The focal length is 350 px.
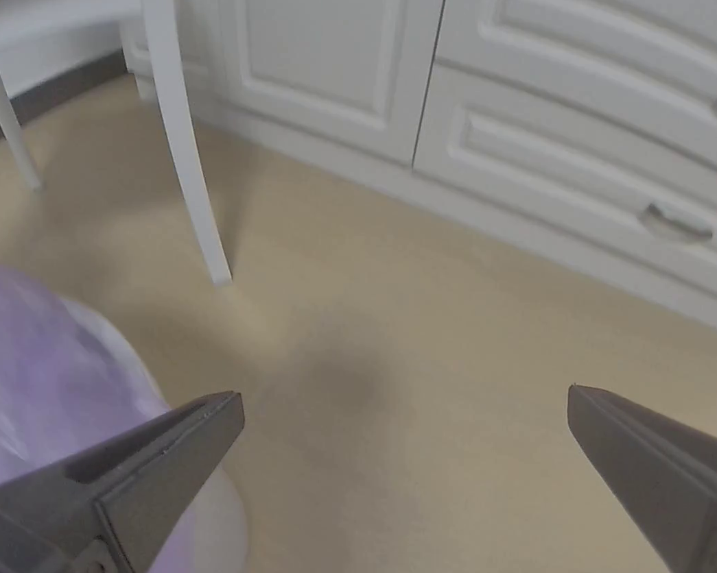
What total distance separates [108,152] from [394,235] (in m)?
0.635

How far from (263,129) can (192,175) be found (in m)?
0.371

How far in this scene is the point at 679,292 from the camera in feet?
1.461

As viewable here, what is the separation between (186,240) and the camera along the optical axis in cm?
52.1

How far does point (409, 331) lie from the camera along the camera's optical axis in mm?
454

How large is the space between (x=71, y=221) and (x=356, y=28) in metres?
0.569

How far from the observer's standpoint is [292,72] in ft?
1.679

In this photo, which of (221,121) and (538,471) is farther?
(221,121)

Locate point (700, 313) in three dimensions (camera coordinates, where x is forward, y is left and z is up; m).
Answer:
(0.449, -0.571, -0.074)

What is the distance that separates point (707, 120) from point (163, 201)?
2.627 ft

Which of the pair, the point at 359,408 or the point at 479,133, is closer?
the point at 359,408

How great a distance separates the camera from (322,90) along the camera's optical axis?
0.510 m

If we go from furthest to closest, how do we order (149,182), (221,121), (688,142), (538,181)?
(221,121)
(149,182)
(538,181)
(688,142)

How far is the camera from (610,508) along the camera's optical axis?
31.6 centimetres

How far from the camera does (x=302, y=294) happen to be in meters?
0.479

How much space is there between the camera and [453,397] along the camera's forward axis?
403mm

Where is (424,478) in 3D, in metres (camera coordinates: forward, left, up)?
(0.348, -0.063, -0.200)

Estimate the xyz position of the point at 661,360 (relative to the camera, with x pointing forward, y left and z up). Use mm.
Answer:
(427, -448, -132)

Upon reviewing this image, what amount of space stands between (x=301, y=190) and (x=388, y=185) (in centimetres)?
15.3

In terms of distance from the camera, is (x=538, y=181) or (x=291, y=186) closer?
(x=538, y=181)

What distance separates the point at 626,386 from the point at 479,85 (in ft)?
1.487

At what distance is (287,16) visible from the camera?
0.440 m

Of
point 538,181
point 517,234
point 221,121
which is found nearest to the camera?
point 538,181
